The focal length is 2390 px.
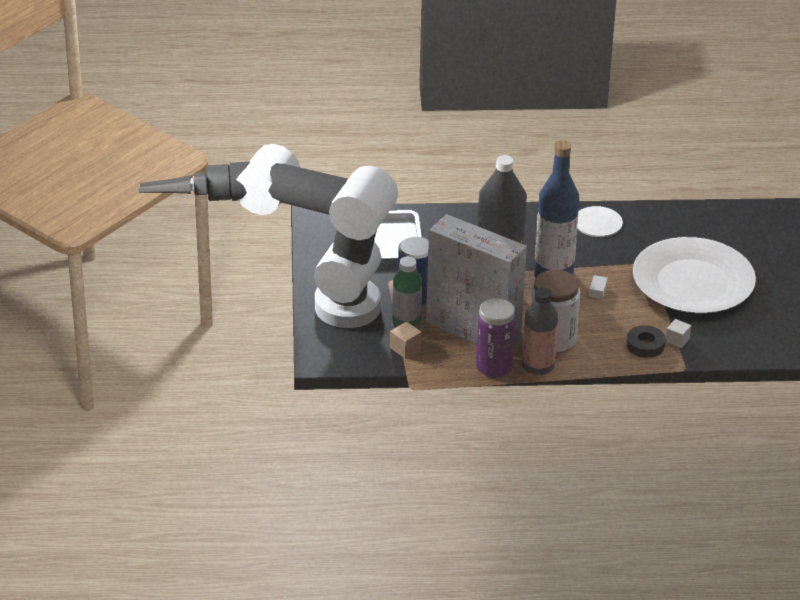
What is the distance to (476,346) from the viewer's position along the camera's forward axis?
4.326 metres

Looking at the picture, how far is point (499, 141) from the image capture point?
19.906ft

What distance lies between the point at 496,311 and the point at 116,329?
4.742ft

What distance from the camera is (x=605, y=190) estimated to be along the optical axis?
590.9 cm

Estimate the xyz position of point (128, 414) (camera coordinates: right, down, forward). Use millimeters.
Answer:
(-593, 250, 5227)

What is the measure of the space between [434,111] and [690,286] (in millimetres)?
1749

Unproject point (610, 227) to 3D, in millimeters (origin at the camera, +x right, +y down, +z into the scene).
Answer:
(412, -142, 4689)

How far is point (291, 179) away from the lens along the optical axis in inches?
173.90

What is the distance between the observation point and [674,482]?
508.5cm

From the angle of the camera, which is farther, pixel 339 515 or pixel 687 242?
pixel 339 515

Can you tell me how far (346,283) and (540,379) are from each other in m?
0.395

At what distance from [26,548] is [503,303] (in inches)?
48.75

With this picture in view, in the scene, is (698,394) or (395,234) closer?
(395,234)

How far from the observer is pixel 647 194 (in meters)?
5.899

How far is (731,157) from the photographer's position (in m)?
6.029

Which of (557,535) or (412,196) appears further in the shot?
(412,196)

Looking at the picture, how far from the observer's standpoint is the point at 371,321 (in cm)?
444.8
